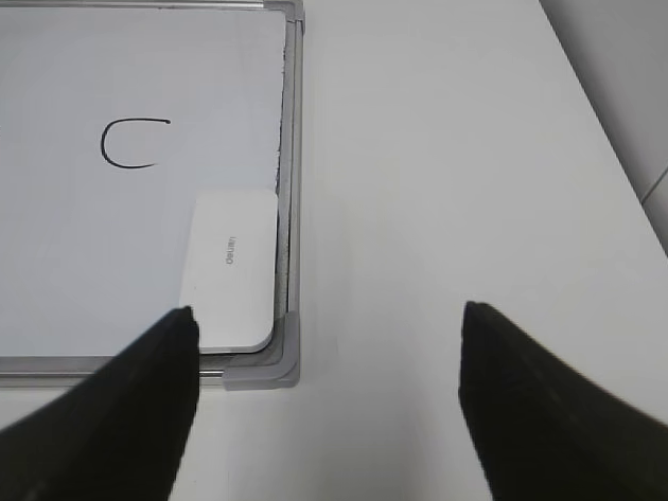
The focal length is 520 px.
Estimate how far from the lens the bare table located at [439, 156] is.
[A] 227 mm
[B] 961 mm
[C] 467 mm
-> [C]
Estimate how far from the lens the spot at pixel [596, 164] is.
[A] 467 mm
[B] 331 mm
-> [A]
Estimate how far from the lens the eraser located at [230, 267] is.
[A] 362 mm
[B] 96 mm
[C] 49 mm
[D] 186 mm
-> [A]
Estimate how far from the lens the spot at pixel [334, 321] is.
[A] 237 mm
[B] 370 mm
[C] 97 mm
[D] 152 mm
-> [B]
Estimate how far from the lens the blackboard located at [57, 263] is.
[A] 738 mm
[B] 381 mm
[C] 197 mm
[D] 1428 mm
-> [B]
